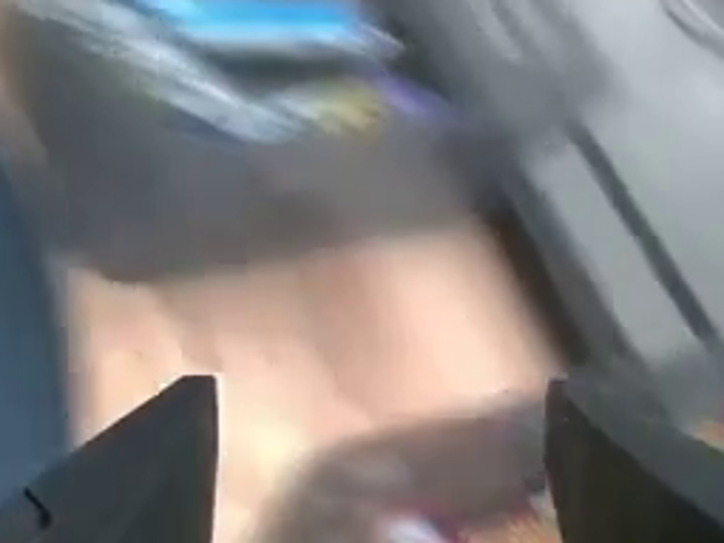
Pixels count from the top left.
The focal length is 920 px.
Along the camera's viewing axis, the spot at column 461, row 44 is 38.3 centimeters out.
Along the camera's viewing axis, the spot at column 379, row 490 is 23.4 centimeters out.
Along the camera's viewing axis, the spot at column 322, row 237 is 31.9 centimeters out.
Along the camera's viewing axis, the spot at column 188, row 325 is 28.6 centimeters out.
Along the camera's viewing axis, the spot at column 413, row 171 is 30.3 centimeters out.
